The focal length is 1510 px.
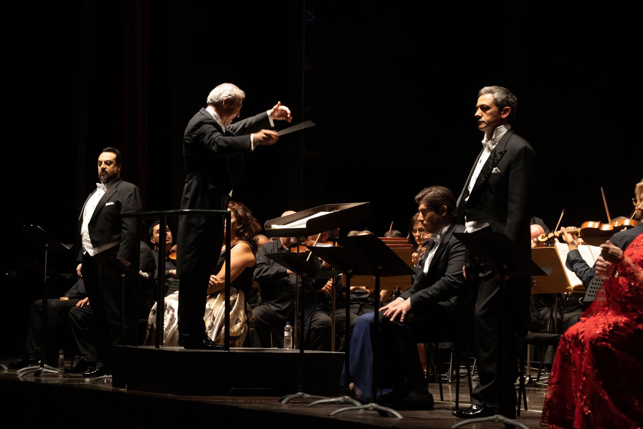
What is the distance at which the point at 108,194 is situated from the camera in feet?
33.1

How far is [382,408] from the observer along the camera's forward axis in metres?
6.46

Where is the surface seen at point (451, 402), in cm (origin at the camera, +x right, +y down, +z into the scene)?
(71, 102, 822)

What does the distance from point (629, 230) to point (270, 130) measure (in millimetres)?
1829

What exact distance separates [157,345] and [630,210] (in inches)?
272

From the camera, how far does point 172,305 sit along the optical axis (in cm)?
974

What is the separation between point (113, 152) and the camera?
1053cm

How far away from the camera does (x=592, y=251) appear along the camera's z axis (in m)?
9.21

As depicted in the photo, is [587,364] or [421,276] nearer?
[587,364]

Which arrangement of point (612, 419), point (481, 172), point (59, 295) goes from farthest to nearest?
1. point (59, 295)
2. point (481, 172)
3. point (612, 419)

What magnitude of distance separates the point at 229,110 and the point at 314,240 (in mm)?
3616

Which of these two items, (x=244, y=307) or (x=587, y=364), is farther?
(x=244, y=307)

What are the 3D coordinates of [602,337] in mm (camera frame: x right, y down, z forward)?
(1075, 472, 5801)

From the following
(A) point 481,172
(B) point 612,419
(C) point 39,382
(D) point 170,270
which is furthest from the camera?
(D) point 170,270

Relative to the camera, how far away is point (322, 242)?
452 inches

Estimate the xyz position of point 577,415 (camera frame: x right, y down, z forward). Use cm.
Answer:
(97, 76, 575)

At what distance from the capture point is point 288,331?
11.1 meters

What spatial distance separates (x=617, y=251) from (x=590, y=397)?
57 cm

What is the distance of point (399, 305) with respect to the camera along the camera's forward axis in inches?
277

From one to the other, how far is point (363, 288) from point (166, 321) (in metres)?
2.70

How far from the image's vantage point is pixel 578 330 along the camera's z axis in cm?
609

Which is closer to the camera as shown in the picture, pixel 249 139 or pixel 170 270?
pixel 249 139

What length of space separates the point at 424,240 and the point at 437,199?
13.4 feet
